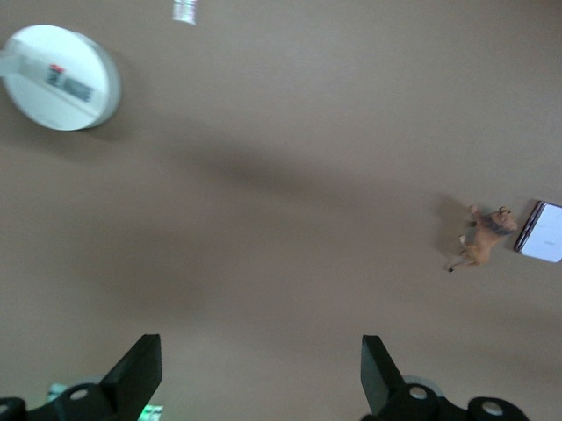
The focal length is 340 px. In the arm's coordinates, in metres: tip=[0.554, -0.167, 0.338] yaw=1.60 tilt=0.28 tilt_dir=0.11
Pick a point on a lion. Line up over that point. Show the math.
Lion: at (485, 235)
Where the gripper would land: (269, 172)
Error right in the image ≈ 0.300 m
Error up in the image ≈ -0.088 m
Image right, in the arm's axes = (cos(yaw), sin(yaw)) = (cos(1.60), sin(1.60)) = (-0.029, 1.000)
Image up, in the arm's axes = (-sin(yaw), cos(yaw)) = (-1.000, -0.029)
Move = error right * image right + error up * image up = 0.300 * (-0.029, 1.000) + (-0.088) * (-1.000, -0.029) = (0.079, 0.303) m
Target = tip + move = (0.554, -0.167) + (0.079, 0.303) = (0.633, 0.136) m
Length of the move = sqrt(0.079^2 + 0.303^2) = 0.313 m
Lined up already (within 0.02 m)? 0.313 >= 0.02, so no
